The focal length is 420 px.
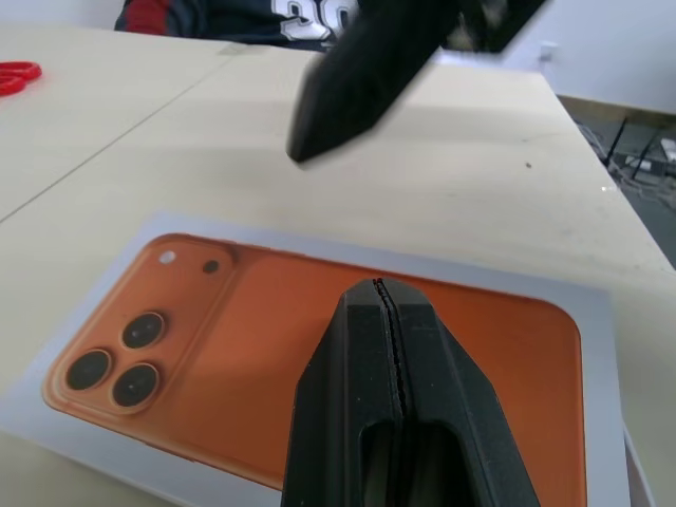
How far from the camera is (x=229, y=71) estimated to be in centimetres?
48.5

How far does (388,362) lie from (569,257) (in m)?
0.228

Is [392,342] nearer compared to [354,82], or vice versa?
[392,342]

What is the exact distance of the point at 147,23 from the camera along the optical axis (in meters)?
0.759

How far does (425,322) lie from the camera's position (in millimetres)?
72

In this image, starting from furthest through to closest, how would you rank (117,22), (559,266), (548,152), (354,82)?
(117,22)
(548,152)
(559,266)
(354,82)

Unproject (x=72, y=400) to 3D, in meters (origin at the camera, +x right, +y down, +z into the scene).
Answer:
(-0.085, 0.046, 0.130)

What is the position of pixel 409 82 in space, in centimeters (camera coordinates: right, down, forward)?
(2.2, -5.4, 12.9)

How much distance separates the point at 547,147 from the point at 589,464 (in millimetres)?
331

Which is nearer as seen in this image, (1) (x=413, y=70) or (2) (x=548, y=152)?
(1) (x=413, y=70)

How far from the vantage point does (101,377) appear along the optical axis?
13.5 centimetres

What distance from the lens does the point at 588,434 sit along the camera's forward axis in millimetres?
105

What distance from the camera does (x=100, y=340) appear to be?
0.146m

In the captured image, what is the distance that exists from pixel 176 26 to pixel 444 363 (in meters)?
0.901

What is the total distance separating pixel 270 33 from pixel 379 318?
909 millimetres

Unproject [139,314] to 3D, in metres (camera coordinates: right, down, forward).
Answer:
(-0.073, 0.022, 0.153)

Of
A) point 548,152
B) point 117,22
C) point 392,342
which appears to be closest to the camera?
point 392,342

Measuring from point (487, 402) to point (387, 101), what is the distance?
98 millimetres

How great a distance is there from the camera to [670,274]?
24.5cm

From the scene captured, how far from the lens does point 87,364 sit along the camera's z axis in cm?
13.9

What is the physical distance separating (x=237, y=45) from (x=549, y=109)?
16.41 inches

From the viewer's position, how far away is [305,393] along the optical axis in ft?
0.212
